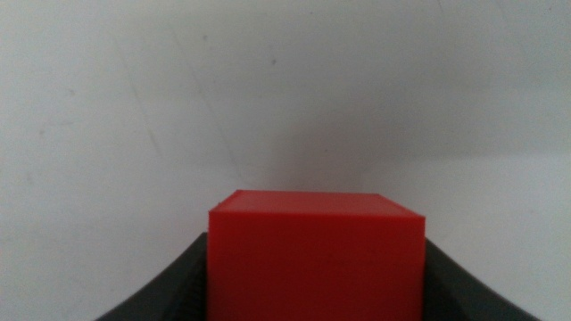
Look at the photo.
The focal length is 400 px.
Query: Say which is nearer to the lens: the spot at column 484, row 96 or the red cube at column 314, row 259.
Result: The red cube at column 314, row 259.
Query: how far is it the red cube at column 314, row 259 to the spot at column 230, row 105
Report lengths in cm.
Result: 8.4 centimetres.
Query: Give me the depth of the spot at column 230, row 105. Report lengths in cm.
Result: 16.3 centimetres.
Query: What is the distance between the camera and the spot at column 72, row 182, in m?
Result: 0.160 metres.
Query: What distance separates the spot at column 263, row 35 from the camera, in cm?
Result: 16.5 centimetres.
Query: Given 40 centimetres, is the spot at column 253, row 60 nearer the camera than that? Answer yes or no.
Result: Yes.
